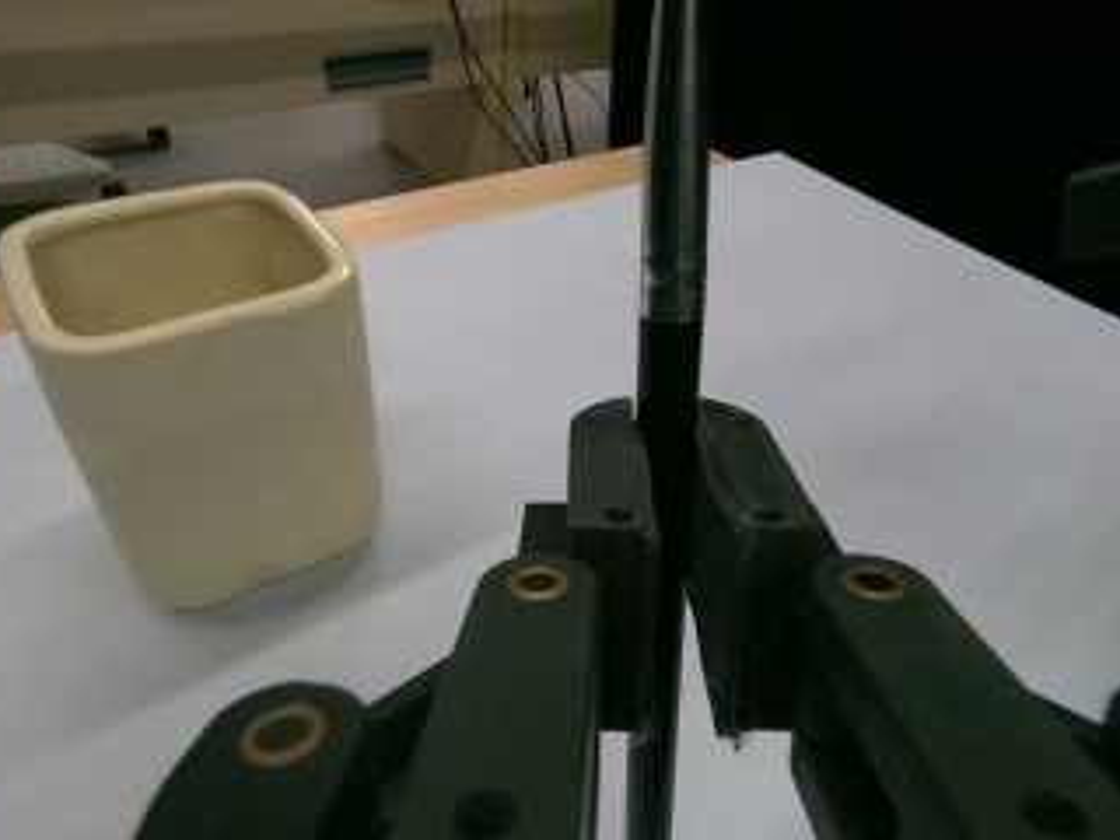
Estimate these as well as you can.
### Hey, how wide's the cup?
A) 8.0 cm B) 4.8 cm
A)

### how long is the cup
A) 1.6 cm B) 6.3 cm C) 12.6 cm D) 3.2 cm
C)

